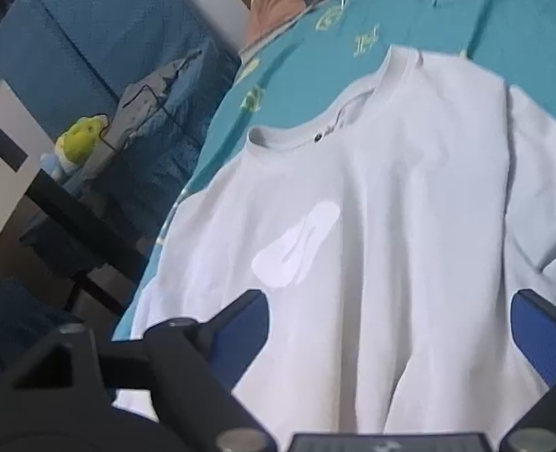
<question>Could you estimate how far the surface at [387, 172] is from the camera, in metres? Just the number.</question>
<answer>0.366</answer>
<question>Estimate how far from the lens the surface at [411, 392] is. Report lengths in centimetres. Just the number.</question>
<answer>24.5</answer>
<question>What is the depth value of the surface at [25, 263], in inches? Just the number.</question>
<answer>58.9</answer>
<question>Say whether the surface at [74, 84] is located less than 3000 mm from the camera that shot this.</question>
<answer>Yes</answer>
